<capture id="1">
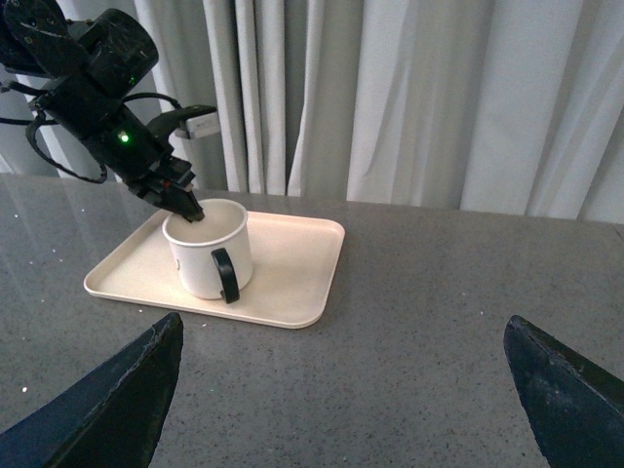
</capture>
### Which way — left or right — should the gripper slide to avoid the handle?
right

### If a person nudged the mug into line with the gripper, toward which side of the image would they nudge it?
right

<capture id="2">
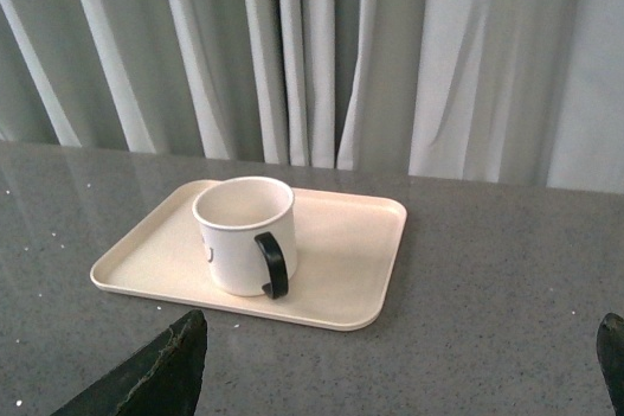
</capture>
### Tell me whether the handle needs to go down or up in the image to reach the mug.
up

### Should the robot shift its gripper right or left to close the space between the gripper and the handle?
left

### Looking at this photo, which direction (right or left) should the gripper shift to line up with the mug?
left

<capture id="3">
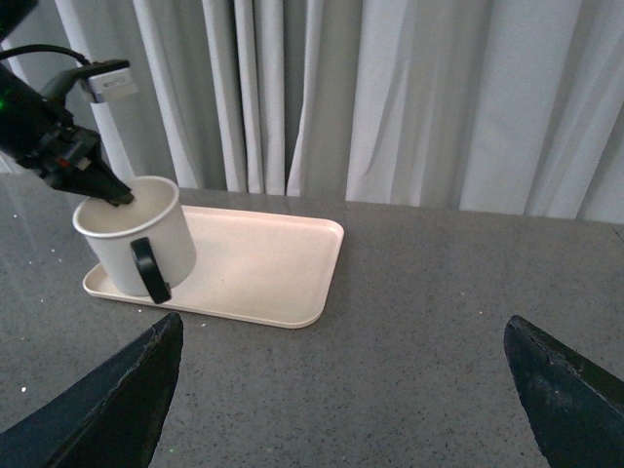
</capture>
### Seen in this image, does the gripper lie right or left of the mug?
right

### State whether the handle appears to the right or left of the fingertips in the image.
left

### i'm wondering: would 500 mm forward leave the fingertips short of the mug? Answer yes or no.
no

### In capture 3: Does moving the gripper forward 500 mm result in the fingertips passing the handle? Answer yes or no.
yes

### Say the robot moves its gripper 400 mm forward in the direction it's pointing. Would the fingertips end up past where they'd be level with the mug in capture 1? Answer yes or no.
yes

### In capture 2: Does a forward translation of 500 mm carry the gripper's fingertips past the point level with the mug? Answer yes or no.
yes

